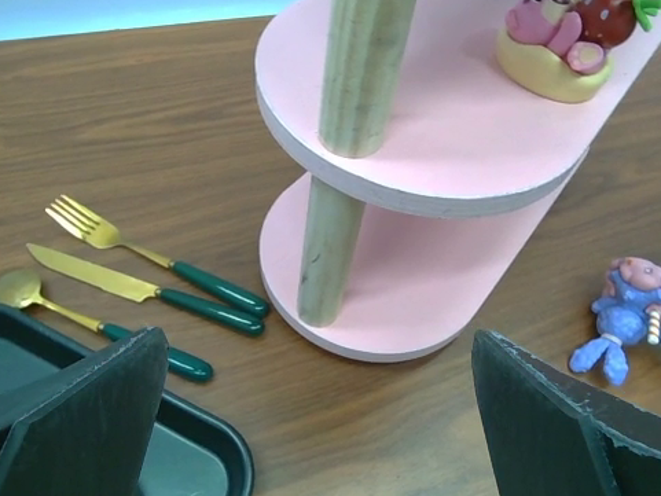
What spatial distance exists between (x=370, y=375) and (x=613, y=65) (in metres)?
0.250

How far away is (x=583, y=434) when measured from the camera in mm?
81

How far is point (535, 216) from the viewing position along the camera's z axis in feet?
1.466

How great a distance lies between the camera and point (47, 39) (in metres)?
0.568

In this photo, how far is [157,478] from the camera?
12.92 inches

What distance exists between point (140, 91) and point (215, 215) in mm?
176

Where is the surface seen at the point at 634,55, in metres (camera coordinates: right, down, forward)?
(0.177, -0.112, 0.305)

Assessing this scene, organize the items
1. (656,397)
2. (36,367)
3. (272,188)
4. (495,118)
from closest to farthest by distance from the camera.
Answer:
(495,118) < (36,367) < (656,397) < (272,188)

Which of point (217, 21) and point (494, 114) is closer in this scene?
point (494, 114)

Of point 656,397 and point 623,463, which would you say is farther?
point 656,397

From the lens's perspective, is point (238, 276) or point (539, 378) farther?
point (238, 276)

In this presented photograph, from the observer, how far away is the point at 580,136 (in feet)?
0.851

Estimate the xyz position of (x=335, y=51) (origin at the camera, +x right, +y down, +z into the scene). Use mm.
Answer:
(2, -73, 200)

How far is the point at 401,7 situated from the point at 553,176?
10.8cm

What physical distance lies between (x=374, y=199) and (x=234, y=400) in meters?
0.196

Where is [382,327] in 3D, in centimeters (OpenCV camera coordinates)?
(3.7, 5.6, 37.3)

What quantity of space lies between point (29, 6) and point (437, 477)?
23.31 inches

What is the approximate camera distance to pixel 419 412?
36.9 centimetres

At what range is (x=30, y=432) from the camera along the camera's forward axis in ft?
0.271

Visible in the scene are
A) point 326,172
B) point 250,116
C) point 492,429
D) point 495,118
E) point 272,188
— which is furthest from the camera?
point 250,116

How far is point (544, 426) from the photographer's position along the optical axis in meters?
0.096

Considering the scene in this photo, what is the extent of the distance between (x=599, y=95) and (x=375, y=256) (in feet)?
0.622

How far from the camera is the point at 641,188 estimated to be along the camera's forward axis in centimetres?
51.9
